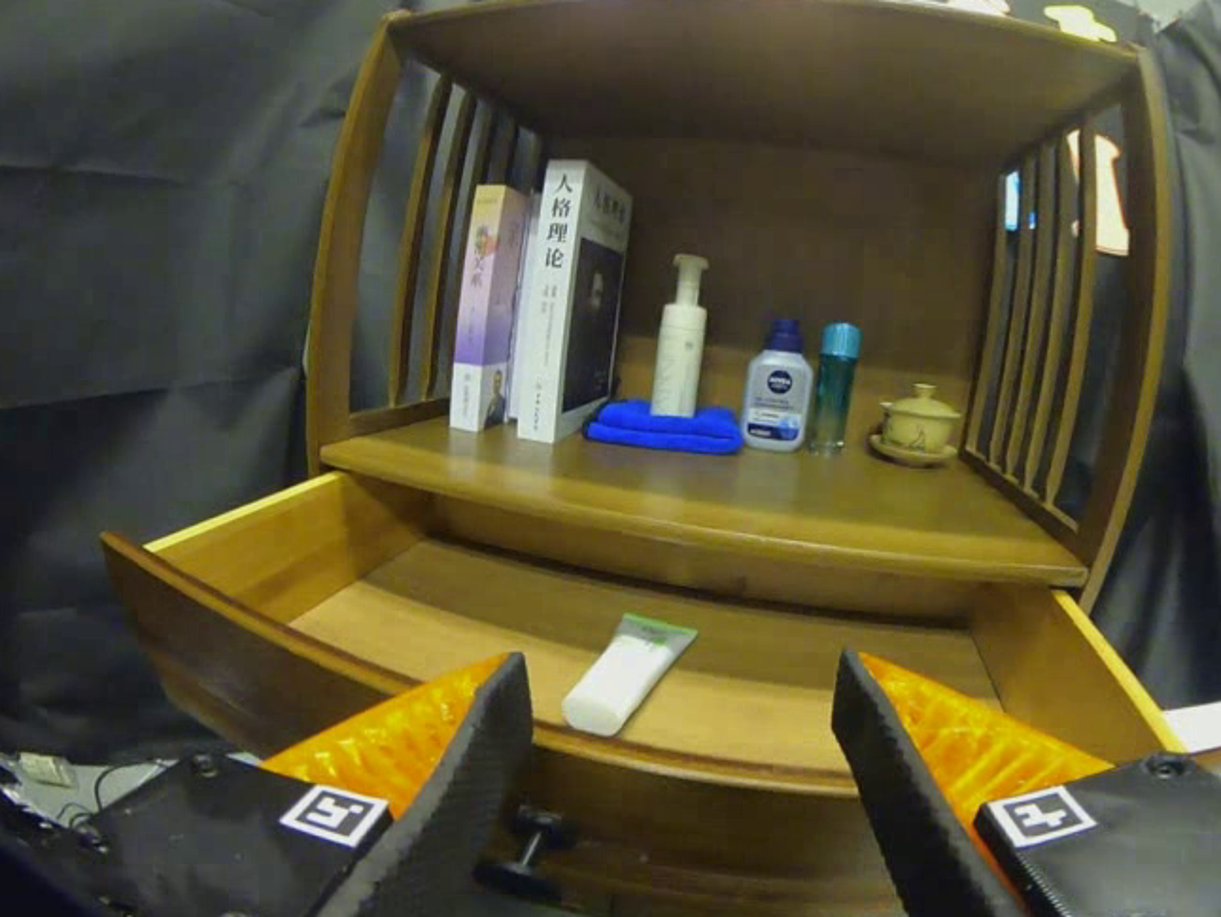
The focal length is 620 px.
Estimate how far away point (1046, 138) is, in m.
0.44
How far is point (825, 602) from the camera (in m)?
0.45
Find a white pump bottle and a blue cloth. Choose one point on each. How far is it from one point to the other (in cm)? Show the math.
White pump bottle: pixel (687, 322), depth ≈ 58.2 cm
Blue cloth: pixel (704, 435), depth ≈ 53.8 cm
Gap across the image ≈ 12.3 cm
Depth gap = 58.2 − 53.8 = 4.4 cm
Distance = √(gap across the image² + depth gap²) = √(12.3² + 4.4²) = 13.1 cm
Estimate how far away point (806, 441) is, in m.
0.60
